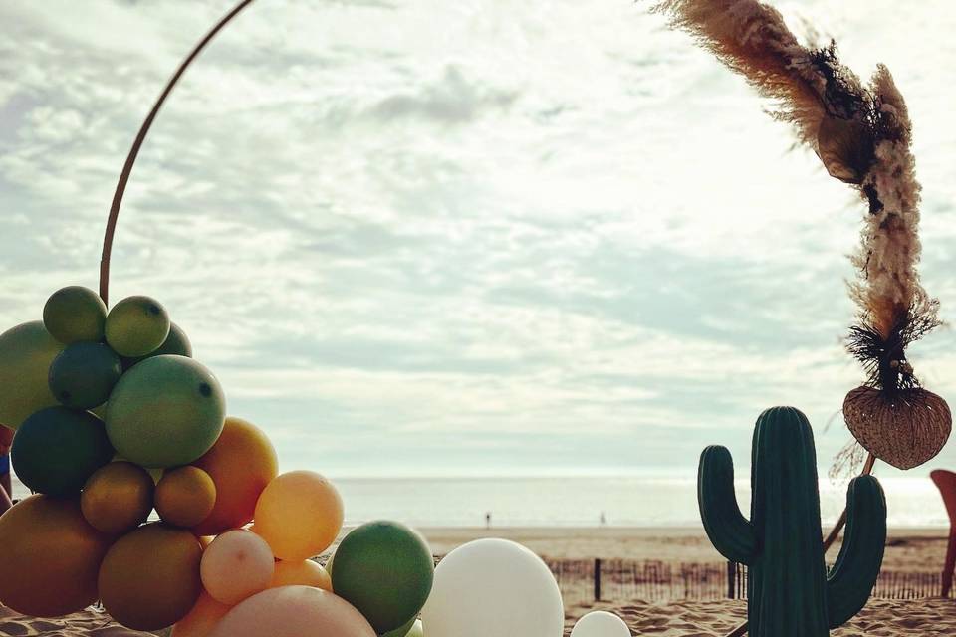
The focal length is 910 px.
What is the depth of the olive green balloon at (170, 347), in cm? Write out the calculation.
Opposite edges: (122, 359), (192, 346)
Physical size ≈ 31.9 cm
Size in the image = sqrt((192 - 122)^2 + (359 - 346)^2) = 71 px
Depth = focal length * physical size / size in the image = 910 * 31.9 / 71 = 408.9 cm
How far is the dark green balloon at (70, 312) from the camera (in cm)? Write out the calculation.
Opposite edges: (42, 315), (106, 315)
Physical size ≈ 27.3 cm
Size in the image = 106 - 42 = 64 px
Depth = focal length * physical size / size in the image = 910 * 27.3 / 64 = 388.2 cm
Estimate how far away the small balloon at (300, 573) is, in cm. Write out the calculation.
Opposite edges: (273, 573), (329, 577)
Physical size ≈ 24.0 cm
Size in the image = sqrt((329 - 273)^2 + (577 - 573)^2) = 56 px
Depth = focal length * physical size / size in the image = 910 * 24.0 / 56 = 390.0 cm
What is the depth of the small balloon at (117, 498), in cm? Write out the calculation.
Opposite edges: (117, 460), (117, 536)
Physical size ≈ 30.3 cm
Size in the image = 536 - 460 = 76 px
Depth = focal length * physical size / size in the image = 910 * 30.3 / 76 = 362.8 cm
